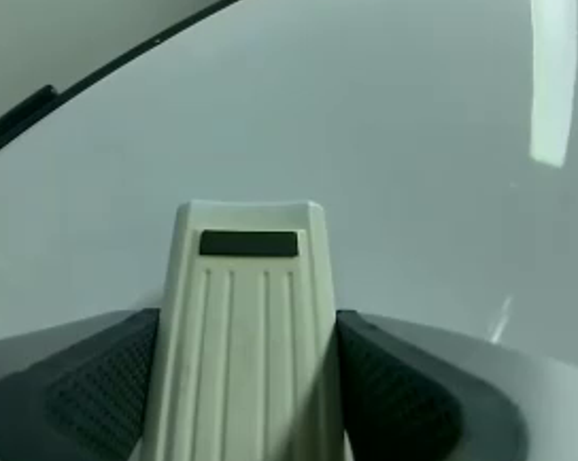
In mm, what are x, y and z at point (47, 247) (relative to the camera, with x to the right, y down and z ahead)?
(-141, 16, 162)

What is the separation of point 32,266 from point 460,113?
0.853 ft

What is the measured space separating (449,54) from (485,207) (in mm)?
123

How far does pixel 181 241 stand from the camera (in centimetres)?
10.3

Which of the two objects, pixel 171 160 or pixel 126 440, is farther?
pixel 171 160

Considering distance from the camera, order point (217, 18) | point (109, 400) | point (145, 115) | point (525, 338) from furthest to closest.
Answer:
point (217, 18) → point (145, 115) → point (525, 338) → point (109, 400)

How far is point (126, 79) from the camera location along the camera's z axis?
24.3 cm

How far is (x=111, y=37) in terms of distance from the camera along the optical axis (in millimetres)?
1379

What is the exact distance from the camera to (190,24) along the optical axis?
0.276 metres

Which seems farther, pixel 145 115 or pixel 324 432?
pixel 145 115

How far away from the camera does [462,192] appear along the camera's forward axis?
14.2cm

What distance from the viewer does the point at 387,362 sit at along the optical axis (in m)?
0.077

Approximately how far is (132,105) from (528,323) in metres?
0.274

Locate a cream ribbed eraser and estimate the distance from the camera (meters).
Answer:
[247,385], 0.089 meters

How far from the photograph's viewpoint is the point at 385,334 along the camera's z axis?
0.086 m

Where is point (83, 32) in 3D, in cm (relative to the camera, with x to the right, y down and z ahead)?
(-106.1, -98.7, 124.5)

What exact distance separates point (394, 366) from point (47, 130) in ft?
0.985

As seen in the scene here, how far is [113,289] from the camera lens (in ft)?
0.473
